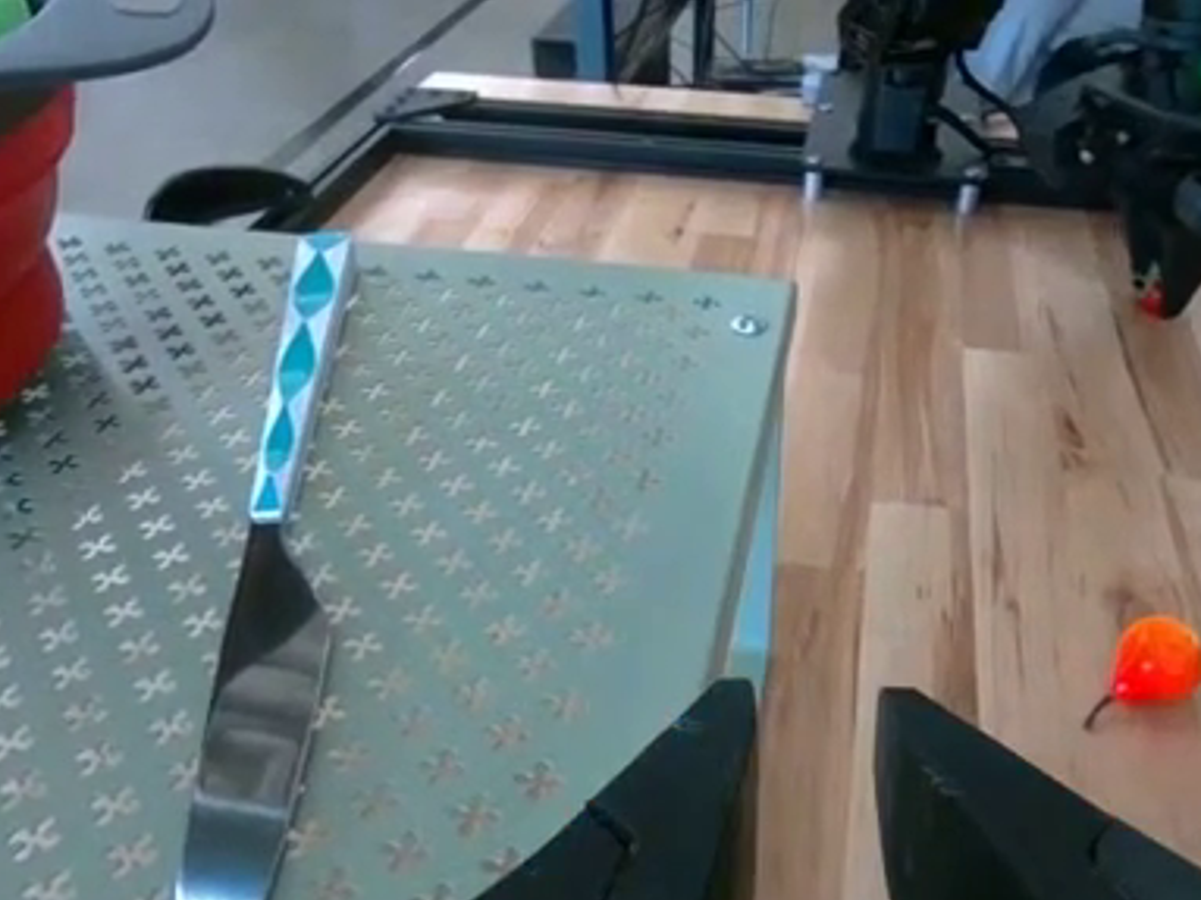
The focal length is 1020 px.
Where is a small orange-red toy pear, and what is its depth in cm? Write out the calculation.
Location: (1158, 660)
Edges: (1127, 629), (1149, 704)
Span in the image = √((1149 − 1127)² + (704 − 629)²) = 78 px
Real span ≈ 2.8 cm
Depth = focal length × real span / span in the image = 1020 × 2.8 / 78 = 36.6 cm
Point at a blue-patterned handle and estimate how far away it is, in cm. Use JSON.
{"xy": [321, 274], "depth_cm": 26.5}
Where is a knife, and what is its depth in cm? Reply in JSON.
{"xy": [252, 751], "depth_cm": 16.6}
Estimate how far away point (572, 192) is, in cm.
71.6
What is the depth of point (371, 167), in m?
0.734
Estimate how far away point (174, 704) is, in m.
0.173
